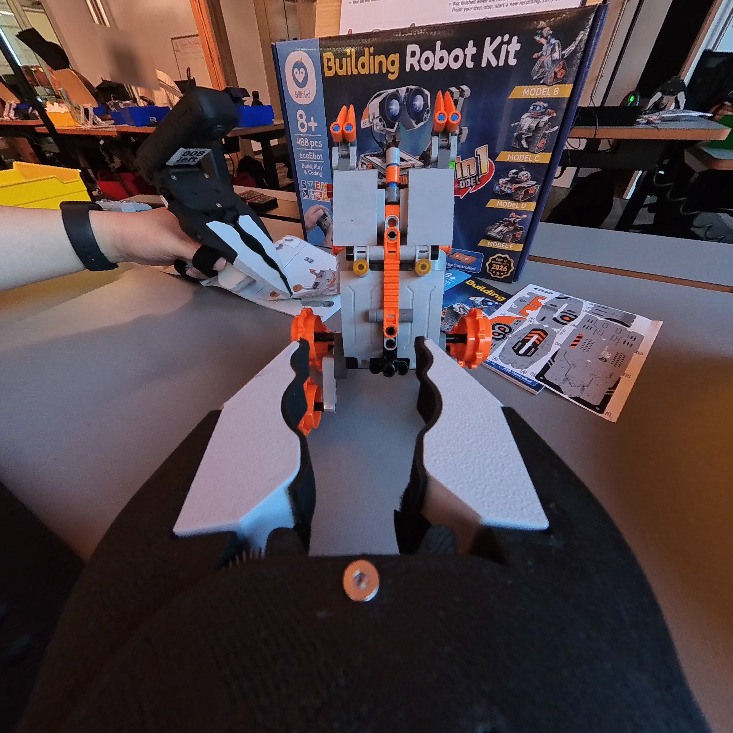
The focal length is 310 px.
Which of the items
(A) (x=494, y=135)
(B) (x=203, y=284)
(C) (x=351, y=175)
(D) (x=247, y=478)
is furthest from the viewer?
(B) (x=203, y=284)

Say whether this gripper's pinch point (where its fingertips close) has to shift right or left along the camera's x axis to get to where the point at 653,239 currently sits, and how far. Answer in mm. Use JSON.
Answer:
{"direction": "right", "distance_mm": 439}

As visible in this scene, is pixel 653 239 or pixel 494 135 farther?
pixel 653 239

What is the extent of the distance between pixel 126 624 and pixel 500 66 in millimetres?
403

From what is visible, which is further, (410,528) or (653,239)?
(653,239)

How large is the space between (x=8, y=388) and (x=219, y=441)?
325mm

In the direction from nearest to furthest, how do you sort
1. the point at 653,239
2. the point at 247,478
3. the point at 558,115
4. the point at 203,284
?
the point at 247,478 → the point at 558,115 → the point at 203,284 → the point at 653,239

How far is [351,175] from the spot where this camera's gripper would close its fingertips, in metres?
0.088

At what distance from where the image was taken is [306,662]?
4.2 cm

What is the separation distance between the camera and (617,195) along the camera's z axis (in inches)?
114.46

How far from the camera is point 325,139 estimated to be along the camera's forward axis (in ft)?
1.239

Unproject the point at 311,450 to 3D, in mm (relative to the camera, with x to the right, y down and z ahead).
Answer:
(-38, 58, 212)

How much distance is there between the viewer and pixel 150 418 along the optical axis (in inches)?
9.30

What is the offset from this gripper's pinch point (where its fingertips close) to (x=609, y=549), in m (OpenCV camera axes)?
(0.047, 0.048, -0.095)

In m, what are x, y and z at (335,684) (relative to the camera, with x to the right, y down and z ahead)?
(-0.004, 0.041, 0.040)

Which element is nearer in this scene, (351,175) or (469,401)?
(469,401)

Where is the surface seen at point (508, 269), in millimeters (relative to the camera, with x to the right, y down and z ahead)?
(170, -117, 369)

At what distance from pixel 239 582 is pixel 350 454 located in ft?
0.529

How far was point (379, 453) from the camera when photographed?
209 mm

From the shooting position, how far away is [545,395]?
0.242 metres

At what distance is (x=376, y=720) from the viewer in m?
0.038

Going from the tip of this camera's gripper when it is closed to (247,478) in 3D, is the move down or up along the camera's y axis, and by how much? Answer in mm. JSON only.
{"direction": "down", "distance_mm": 39}

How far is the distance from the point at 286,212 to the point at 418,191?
1.801 feet

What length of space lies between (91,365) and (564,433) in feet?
1.323

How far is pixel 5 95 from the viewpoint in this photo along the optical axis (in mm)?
2944

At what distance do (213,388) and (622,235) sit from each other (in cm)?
62.0

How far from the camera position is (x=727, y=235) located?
1.767 metres
